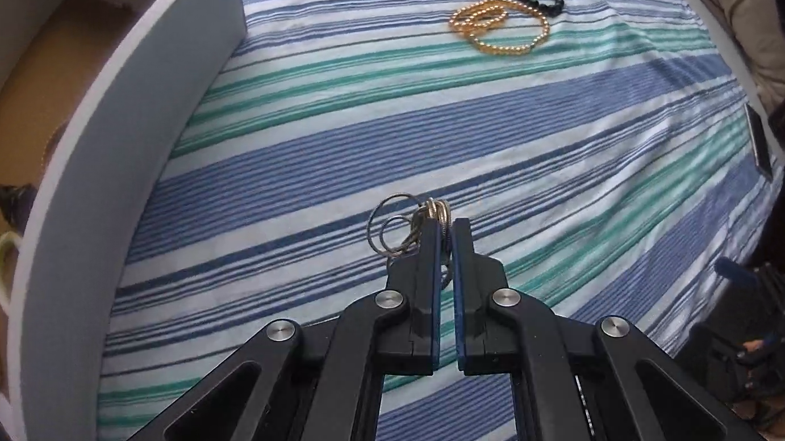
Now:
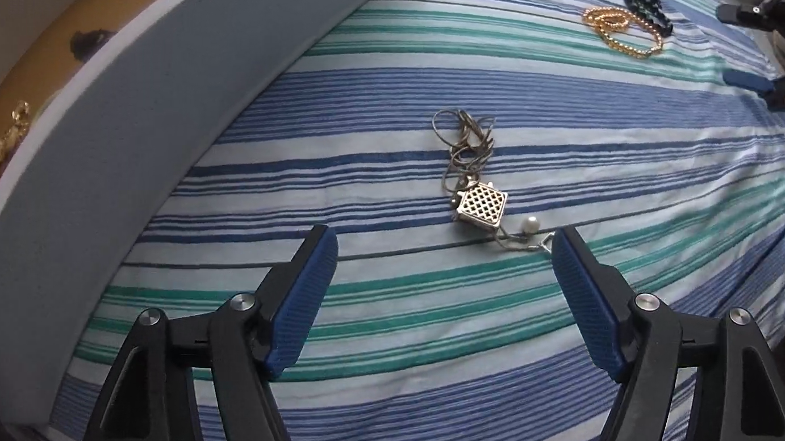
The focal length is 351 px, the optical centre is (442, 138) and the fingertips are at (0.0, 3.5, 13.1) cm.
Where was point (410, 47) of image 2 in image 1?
[259, 124]
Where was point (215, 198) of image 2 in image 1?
[143, 312]
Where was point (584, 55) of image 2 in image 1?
[448, 75]
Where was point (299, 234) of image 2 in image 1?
[209, 331]
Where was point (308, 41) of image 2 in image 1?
[171, 143]
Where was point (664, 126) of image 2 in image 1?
[546, 133]
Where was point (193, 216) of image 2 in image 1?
[134, 329]
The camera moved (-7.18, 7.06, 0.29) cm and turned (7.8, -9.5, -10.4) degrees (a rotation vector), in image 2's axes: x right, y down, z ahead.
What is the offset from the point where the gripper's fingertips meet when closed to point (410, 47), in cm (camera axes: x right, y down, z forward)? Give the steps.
In image 1: (259, 124)
Lens distortion: noticeable, but triangulation still works here
Without the rotation = (259, 124) rotated by (-7.8, 9.5, 10.4) degrees = (329, 145)
Shift in y = 145 - 47 = 98 px
Pixels from centre = 145 - 138 = 7 px
Depth = (focal length * move down - pixels from centre * move ahead) / shift = (351 * 7.06 - 7 * 0.29) / 98 = (2478.06 - 2.03) / 98 = 2476.03 / 98 = 25.3 cm
Right of the camera: about -2.4 cm
Down from the camera: about -6.7 cm
From the fingertips = (right, down, depth) - fingertips = (-2.4, -6.7, 25.3) - (0.0, 3.5, 13.1) = (-2.4, -10.2, 12.2) cm
If I closed now, would that point be between the fingertips? no
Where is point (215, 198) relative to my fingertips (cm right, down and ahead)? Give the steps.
In image 1: (143, 312)
Lens distortion: too large to triangulate
Estimated depth: about 16.6 cm
Right of the camera: about -12.8 cm
Down from the camera: about 3.4 cm
From the fingertips = (right, down, depth) - fingertips = (-12.8, 3.4, 16.6) - (0.0, 3.5, 13.1) = (-12.8, -0.1, 3.5) cm
If I closed now, would that point be between the fingertips? no
